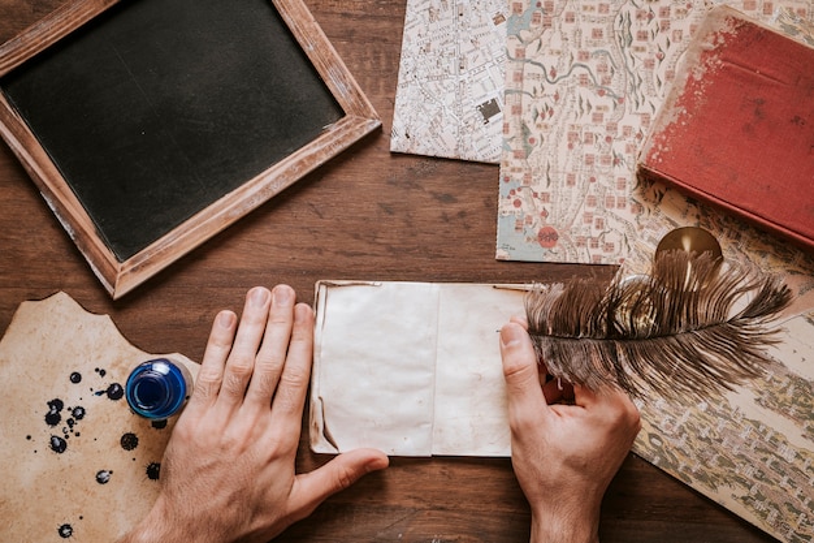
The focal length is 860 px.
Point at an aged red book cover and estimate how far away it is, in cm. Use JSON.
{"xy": [743, 126], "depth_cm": 73.4}
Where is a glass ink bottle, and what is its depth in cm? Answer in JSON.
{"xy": [157, 388], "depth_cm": 71.3}
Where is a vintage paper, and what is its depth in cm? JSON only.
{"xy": [410, 367], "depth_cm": 74.7}
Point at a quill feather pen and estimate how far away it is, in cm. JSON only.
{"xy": [661, 326], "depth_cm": 64.6}
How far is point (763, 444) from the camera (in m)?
0.736
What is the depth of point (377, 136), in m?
0.759
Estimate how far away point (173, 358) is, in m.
0.752
